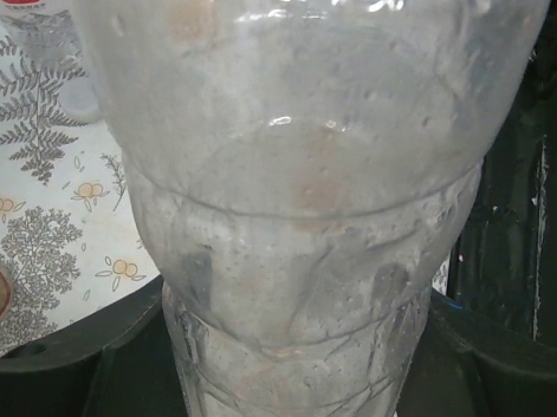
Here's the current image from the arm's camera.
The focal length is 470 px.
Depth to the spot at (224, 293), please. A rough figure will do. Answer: 7 cm.
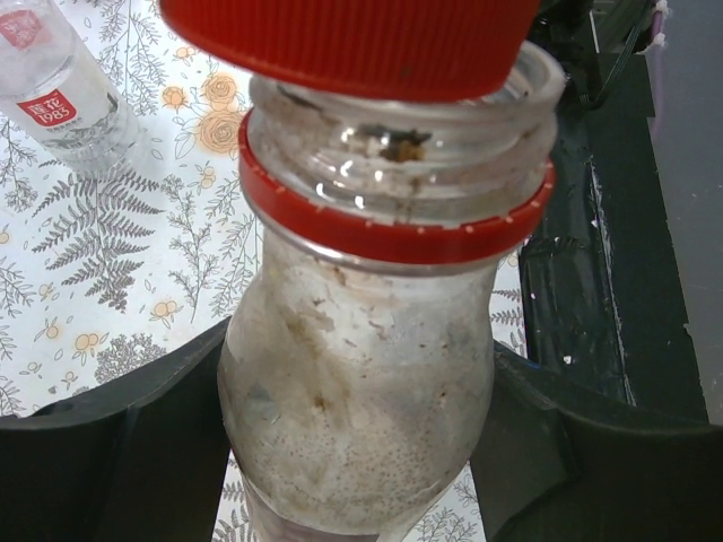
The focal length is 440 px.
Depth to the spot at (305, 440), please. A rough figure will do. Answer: 8 cm.
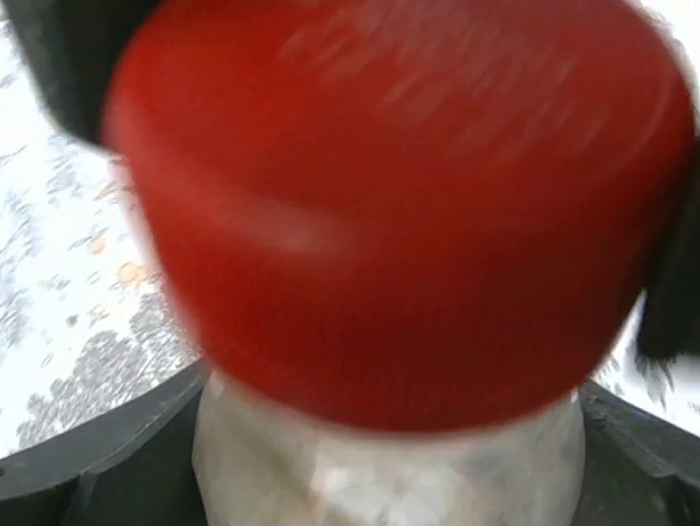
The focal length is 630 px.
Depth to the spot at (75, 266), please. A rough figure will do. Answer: 34 cm.
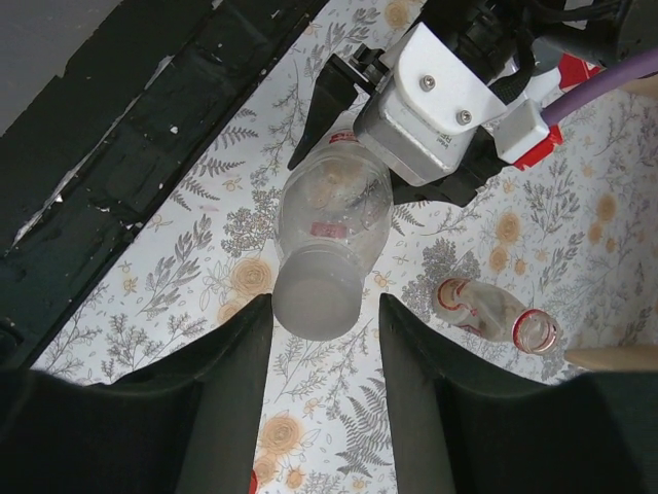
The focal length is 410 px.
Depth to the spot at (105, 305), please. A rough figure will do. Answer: 36 cm.
